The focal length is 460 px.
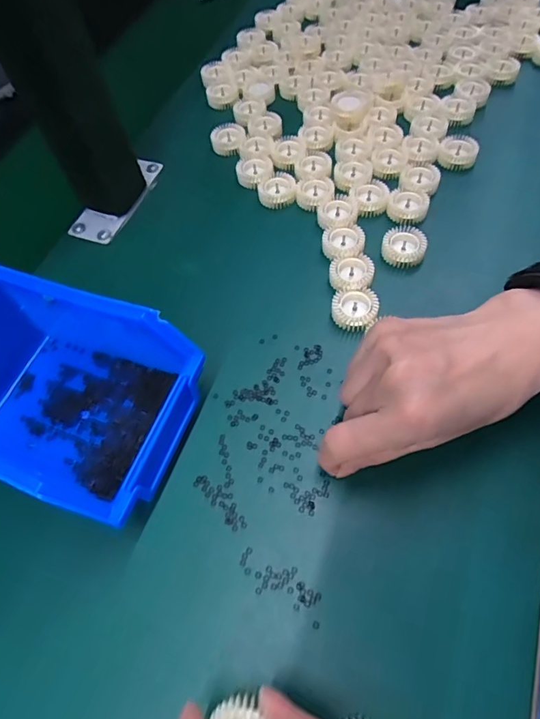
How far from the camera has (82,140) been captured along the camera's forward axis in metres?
0.333

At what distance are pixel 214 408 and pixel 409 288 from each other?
169 millimetres

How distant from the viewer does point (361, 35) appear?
0.469m

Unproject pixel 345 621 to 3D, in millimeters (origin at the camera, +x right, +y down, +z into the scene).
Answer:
(39, 133, 243)

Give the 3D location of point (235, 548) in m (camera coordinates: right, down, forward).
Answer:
(-0.019, 0.104, 0.263)

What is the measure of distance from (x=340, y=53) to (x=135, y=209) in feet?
0.880

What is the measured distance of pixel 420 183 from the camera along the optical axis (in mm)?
373

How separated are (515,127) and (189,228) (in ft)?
0.995

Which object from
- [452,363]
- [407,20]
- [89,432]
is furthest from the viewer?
[407,20]

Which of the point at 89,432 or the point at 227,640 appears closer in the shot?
the point at 227,640

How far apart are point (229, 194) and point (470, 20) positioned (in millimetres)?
332

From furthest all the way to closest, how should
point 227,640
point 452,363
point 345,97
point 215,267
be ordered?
point 345,97 → point 215,267 → point 227,640 → point 452,363

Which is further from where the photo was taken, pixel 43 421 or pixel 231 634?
pixel 43 421

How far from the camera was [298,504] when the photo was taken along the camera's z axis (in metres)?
0.270

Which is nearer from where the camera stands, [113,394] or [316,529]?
[316,529]

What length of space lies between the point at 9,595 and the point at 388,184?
0.377m

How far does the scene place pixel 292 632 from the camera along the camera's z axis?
241mm

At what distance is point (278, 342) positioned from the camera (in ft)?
1.052

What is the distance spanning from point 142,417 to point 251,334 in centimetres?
9.2

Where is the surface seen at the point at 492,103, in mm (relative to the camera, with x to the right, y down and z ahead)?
(208, -239, 417)

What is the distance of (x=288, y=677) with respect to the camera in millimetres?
233

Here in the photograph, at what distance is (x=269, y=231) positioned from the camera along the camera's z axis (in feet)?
1.215

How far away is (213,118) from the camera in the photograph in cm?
44.3
